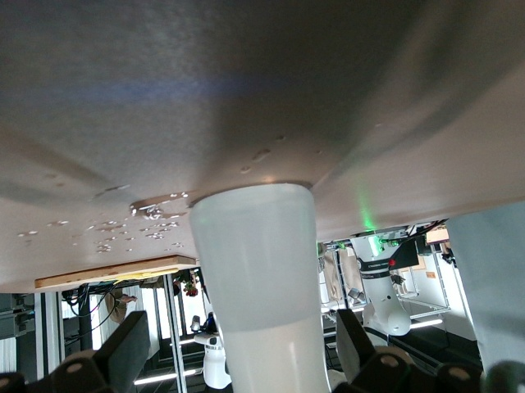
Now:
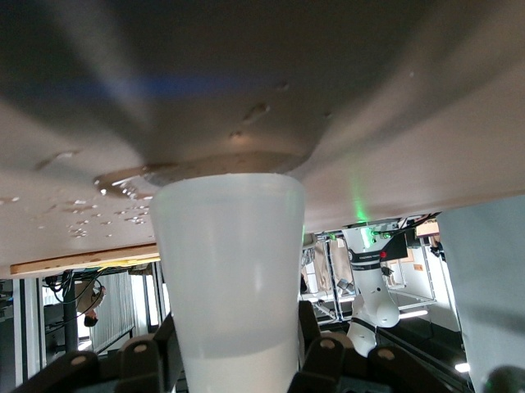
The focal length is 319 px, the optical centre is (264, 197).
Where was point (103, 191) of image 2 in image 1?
[133, 213]
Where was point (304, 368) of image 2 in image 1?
on the gripper
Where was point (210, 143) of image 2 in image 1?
[226, 175]
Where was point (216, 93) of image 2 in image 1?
[232, 145]
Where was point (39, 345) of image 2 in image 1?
[59, 357]
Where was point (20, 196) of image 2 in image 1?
[68, 219]
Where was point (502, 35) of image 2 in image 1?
[439, 100]
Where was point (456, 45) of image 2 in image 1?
[407, 107]
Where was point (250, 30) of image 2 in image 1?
[257, 111]
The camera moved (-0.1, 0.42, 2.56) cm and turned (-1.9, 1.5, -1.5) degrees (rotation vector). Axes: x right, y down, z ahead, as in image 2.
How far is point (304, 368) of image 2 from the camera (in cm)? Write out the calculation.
In image 1: it moves with the camera, so can't triangulate
Depth by eye ≈ 9.7 cm
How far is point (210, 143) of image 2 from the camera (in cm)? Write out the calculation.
In image 1: (226, 175)
Lens distortion: small
With the camera's turn undone = (226, 175) rotated by (1.9, -1.5, 1.5) degrees = (218, 163)
Parallax in y = 163 - 143 = 20 px
Pixels from centre = 163 - 197 = -34 px
Depth = (focal length * move down - pixels from centre * move ahead) / parallax = (319 * 0.42 - (-34) * 2.56) / 20 = (133.98 - (-87.04)) / 20 = 221.02 / 20 = 11.1 cm
